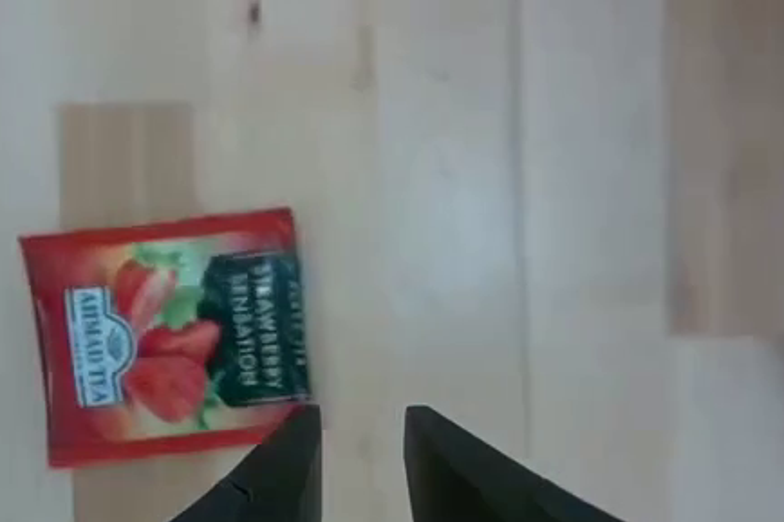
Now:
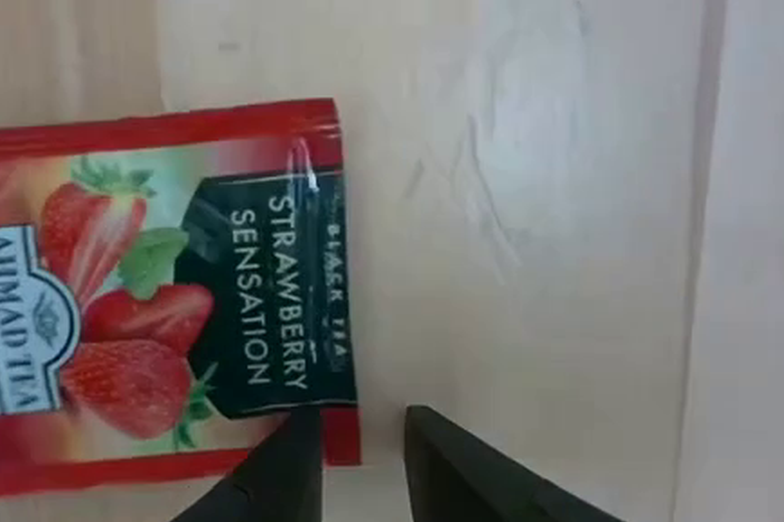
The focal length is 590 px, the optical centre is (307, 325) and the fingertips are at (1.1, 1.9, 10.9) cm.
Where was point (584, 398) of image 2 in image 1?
[460, 388]
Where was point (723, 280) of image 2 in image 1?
[543, 314]
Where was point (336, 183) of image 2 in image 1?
[294, 257]
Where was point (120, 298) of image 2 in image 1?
[162, 330]
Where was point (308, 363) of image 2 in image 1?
[280, 371]
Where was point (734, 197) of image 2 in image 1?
[547, 268]
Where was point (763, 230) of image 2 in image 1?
[564, 285]
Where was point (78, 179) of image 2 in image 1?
[136, 258]
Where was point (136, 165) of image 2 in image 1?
[172, 248]
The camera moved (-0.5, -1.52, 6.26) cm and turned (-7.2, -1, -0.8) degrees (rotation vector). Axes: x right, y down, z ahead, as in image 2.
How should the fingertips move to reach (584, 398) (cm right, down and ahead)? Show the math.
In image 1: (460, 388)
Lens distortion: small
With the camera's turn undone = (460, 388) rotated by (7.2, 1, 0.8) degrees = (470, 316)
Parallax in x = 470 − 584 = -114 px
Pixels from centre = 470 − 307 = 163 px
Depth = (focal length × move right − pixels from centre × move ahead) ÷ parallax = (590 × (-0.5) − 163 × 6.26) ÷ (-114) = (-295 − 1020.38) ÷ (-114) = -1315.38 ÷ (-114) = 11.5 cm
Right of the camera = (x − centre x) × depth ÷ focal length = (584 − 307) × 11.5 ÷ 590 = 5.4 cm
Down from the camera = (y − centre y) × depth ÷ focal length = (398 − 325) × 11.5 ÷ 590 = 1.4 cm
From the fingertips = (right, down, depth) − fingertips = (5.4, 1.4, 11.5) − (1.1, 1.9, 10.9) = (4.3, -0.5, 0.6) cm
Between the fingers? maybe
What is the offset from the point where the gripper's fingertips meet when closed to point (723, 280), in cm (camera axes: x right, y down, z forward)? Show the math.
In image 1: (543, 314)
Lens distortion: small
With the camera's turn undone = (543, 314) rotated by (7.2, 1, 0.8) degrees = (558, 242)
Parallax in x = 558 − 723 = -165 px
Pixels from centre = 558 − 307 = 251 px
Depth = (focal length × move right − pixels from centre × move ahead) ÷ parallax = (590 × (-0.5) − 251 × 6.26) ÷ (-165) = (-295 − 1571.26) ÷ (-165) = -1866.26 ÷ (-165) = 11.3 cm
Right of the camera = (x − centre x) × depth ÷ focal length = (723 − 307) × 11.3 ÷ 590 = 8.0 cm
Down from the camera = (y − centre y) × depth ÷ focal length = (280 − 325) × 11.3 ÷ 590 = -0.9 cm
From the fingertips = (right, down, depth) − fingertips = (8.0, -0.9, 11.3) − (1.1, 1.9, 10.9) = (6.9, -2.8, 0.4) cm
Between the fingers? no
